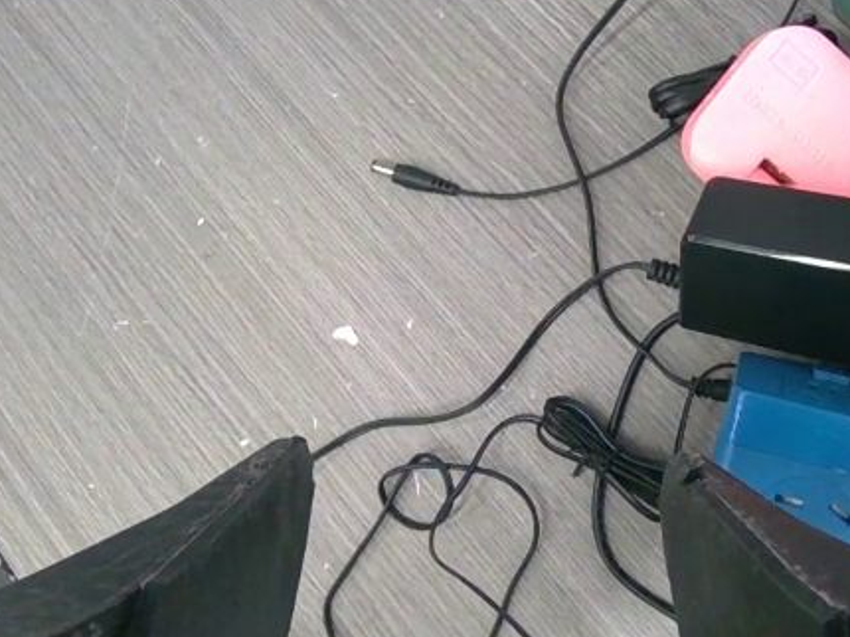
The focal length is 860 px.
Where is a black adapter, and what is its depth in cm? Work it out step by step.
Location: (803, 264)
Endpoints: (785, 351), (820, 195)
Size in the image = √((820 - 785)² + (351 - 195)²) = 160 px
True size ≈ 4.8 cm
Depth = focal length × true size / size in the image = 860 × 4.8 / 160 = 25.8 cm
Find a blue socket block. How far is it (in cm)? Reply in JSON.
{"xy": [833, 440], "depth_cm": 23.4}
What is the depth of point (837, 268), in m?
0.239
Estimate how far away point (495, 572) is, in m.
0.325
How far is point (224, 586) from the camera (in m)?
0.103
